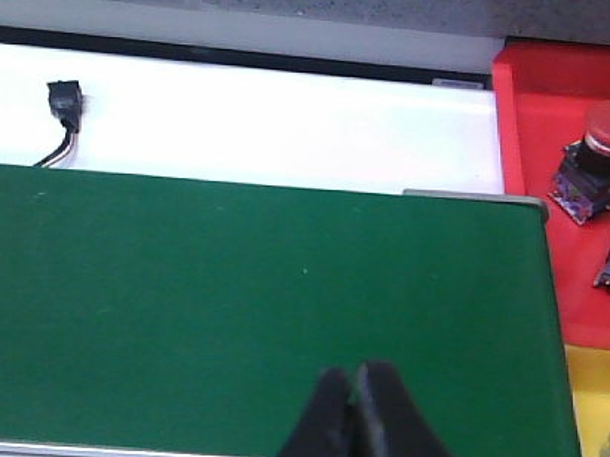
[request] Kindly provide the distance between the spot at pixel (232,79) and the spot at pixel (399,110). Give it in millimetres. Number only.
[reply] 128
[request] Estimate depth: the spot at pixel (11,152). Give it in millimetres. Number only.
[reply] 502
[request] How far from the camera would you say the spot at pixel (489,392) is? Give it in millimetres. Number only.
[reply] 321
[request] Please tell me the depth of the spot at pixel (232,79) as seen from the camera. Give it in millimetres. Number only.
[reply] 551
